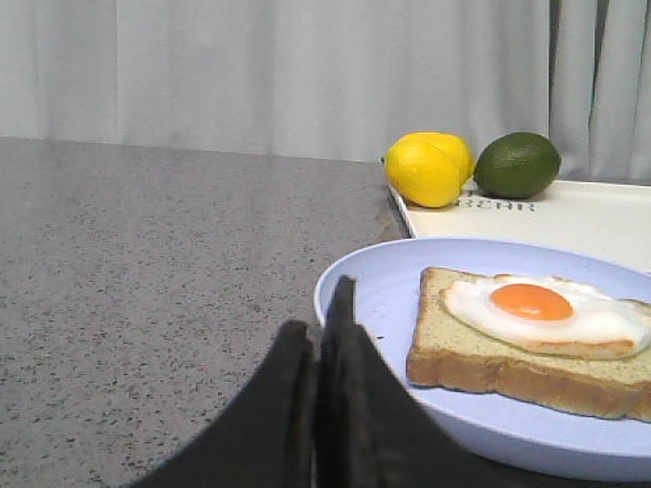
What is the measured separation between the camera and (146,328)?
35.3cm

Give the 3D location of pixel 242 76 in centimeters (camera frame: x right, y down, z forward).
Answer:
(-9.8, -19.6, 74.9)

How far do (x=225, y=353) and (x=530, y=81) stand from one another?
0.570m

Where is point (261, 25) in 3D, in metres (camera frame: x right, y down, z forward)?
(-0.073, -0.250, 0.730)

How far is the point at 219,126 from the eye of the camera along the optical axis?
0.770 m

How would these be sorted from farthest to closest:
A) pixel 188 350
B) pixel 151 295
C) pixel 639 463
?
pixel 151 295 > pixel 188 350 > pixel 639 463

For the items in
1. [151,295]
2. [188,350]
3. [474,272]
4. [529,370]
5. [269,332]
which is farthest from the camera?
[474,272]

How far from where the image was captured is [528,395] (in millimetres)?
296

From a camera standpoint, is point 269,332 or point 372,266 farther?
point 372,266

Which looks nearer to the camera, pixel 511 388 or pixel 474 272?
pixel 511 388

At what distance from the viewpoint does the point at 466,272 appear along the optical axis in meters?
0.398

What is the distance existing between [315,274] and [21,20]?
20.20 inches

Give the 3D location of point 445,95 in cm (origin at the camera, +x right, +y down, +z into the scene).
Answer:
(14.5, -18.0, 77.0)

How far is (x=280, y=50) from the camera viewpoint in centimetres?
74.3

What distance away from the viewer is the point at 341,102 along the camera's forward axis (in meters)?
0.768

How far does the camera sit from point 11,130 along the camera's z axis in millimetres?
768

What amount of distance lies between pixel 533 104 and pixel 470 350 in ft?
1.780

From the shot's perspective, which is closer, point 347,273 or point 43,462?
point 43,462

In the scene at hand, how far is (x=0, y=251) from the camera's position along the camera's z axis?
44.3cm

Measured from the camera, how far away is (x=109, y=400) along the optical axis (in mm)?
290

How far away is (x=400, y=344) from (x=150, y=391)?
128mm

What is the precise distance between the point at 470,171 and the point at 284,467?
596 mm

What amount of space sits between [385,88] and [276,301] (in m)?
0.440
